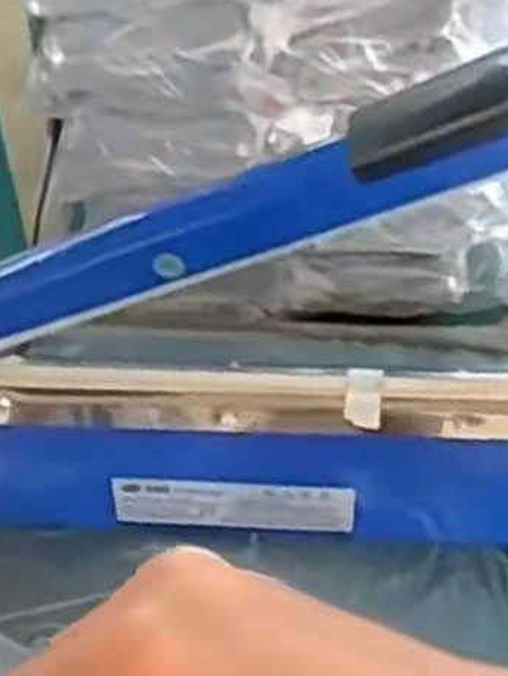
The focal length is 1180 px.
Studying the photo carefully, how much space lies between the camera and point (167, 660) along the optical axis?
8.50 inches

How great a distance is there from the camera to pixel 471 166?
489mm

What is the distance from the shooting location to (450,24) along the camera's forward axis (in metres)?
0.68

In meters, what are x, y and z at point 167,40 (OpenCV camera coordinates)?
(-0.051, -0.171, 0.720)

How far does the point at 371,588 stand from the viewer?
2.047 ft

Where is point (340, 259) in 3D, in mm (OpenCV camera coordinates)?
(58, -51, 806)

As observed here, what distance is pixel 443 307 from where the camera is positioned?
81.9 centimetres

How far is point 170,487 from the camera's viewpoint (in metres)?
0.64

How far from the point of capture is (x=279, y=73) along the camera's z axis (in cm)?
69.7

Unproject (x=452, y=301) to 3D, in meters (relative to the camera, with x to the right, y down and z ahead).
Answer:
(0.133, -0.023, 0.810)

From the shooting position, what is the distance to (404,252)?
31.19 inches

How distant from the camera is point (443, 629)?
60.7cm
